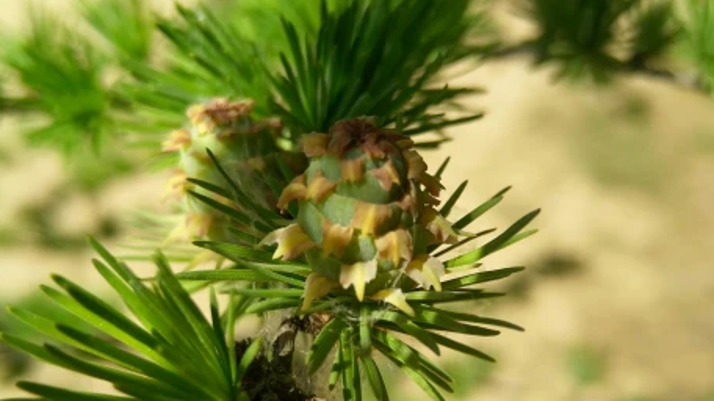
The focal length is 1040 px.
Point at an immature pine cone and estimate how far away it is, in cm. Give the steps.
Location: (364, 215)
Opposite edges: (343, 121), (381, 299)
Span in the image = √((381 - 343)² + (299 - 121)²) = 182 px
Physical span ≈ 1.6 cm
Depth = focal length × physical span / span in the image = 1040 × 1.6 / 182 = 9.1 cm
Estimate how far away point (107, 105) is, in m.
0.140
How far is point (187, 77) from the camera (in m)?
0.127
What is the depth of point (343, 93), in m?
0.117
